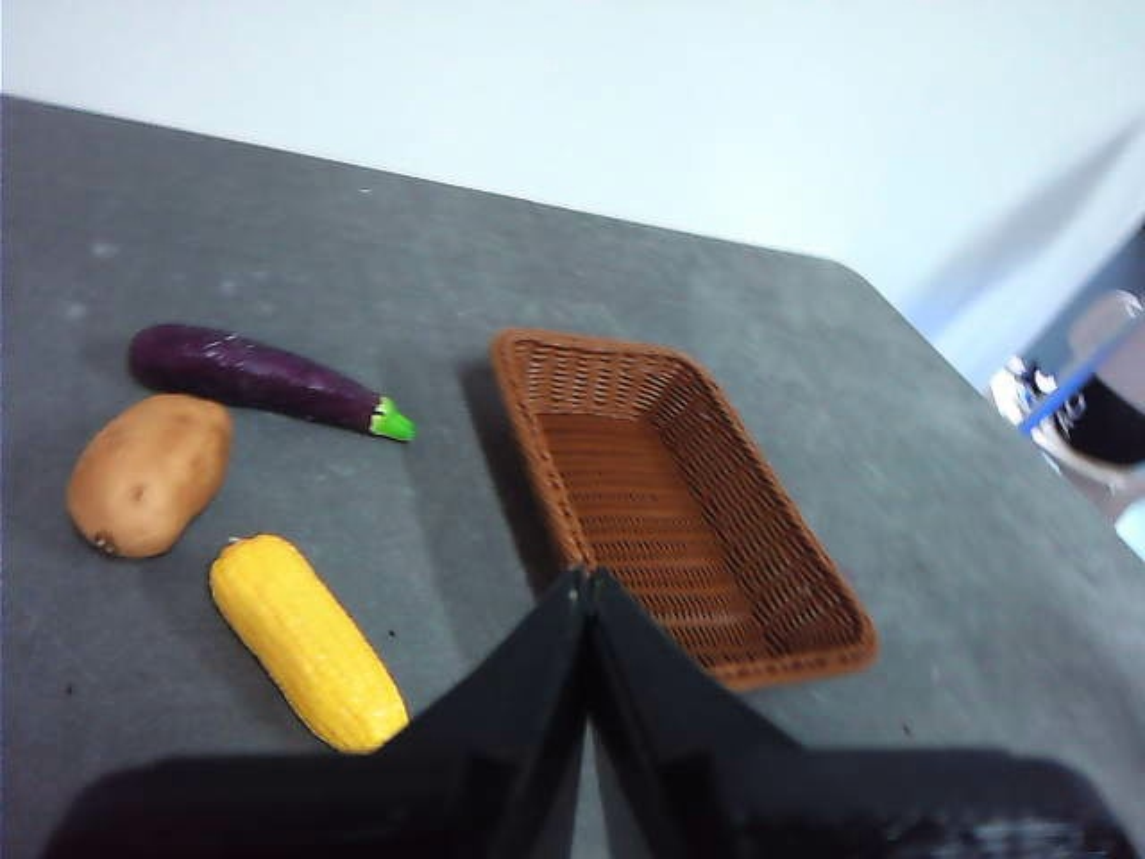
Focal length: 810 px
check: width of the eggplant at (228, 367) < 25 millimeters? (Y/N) N
